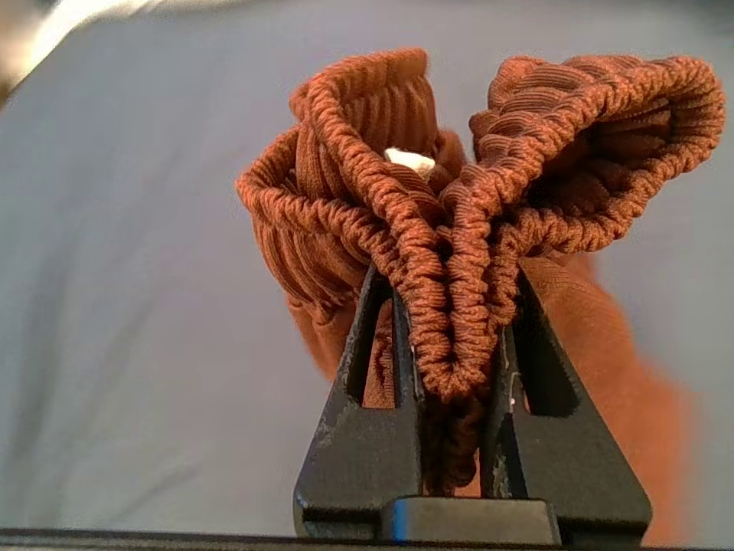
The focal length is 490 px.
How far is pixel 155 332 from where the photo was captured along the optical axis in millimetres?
488

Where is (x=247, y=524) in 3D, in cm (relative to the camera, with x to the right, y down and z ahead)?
(-9.7, 20.2, 40.2)

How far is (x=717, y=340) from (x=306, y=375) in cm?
38.9

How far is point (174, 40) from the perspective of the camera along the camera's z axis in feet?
2.210

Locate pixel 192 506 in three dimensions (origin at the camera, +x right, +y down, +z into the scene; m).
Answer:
(-0.147, 0.194, 0.418)

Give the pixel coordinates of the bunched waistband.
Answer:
(444, 279)

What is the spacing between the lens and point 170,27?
68.8cm

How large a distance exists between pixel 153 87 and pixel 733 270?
704 millimetres

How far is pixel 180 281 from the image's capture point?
20.05 inches

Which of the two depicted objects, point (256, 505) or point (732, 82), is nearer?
point (256, 505)

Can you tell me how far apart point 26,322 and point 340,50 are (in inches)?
18.74

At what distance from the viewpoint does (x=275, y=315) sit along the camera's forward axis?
484 mm

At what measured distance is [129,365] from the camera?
0.477 m

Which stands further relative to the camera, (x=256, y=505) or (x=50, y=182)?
(x=50, y=182)

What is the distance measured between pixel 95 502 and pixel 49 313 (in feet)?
0.634

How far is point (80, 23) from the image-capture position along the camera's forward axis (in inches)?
28.07

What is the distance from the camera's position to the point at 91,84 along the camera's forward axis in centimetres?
65.0
